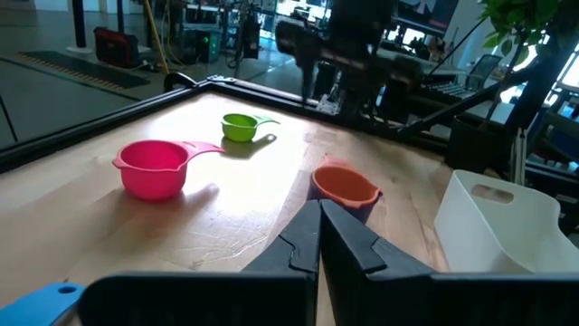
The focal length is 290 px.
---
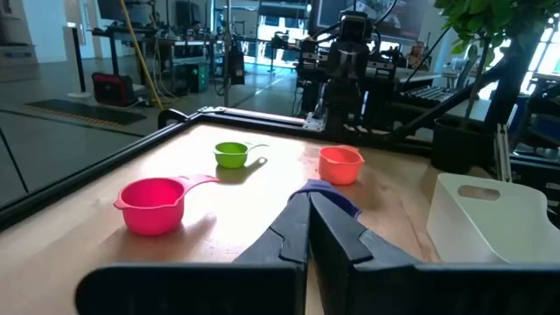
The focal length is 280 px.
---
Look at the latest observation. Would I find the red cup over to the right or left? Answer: left
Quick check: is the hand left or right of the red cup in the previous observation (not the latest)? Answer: right
